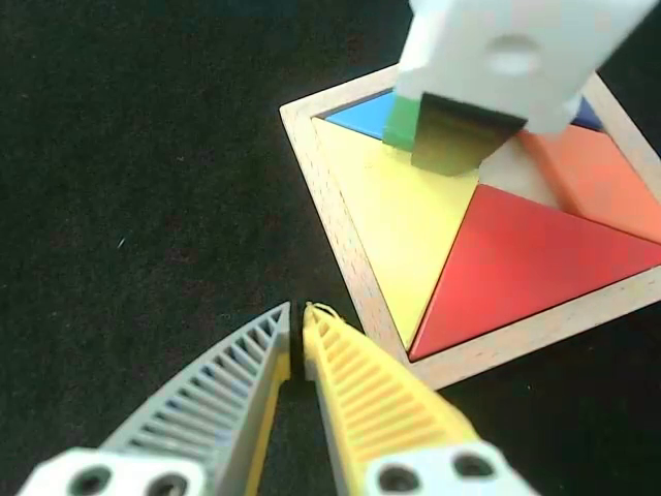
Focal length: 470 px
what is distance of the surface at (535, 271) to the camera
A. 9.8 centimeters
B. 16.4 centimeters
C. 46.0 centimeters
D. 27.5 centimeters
B. 16.4 centimeters
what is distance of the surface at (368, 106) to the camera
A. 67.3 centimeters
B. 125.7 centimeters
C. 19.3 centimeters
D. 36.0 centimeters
C. 19.3 centimeters
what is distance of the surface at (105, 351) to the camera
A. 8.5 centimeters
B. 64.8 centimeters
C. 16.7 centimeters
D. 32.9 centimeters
C. 16.7 centimeters
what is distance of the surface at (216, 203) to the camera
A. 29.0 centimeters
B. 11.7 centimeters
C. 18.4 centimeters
C. 18.4 centimeters
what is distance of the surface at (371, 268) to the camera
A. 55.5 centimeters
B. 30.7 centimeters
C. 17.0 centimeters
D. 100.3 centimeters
C. 17.0 centimeters
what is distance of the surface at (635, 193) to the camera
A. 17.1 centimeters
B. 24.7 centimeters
A. 17.1 centimeters
